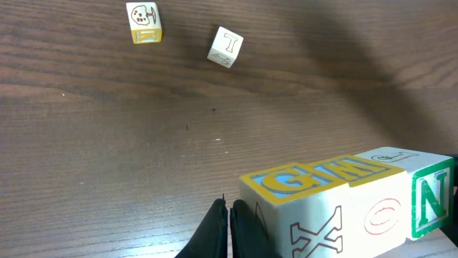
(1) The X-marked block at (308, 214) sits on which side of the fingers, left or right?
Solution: right
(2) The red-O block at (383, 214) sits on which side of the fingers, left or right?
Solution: right
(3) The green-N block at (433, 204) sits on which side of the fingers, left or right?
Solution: right
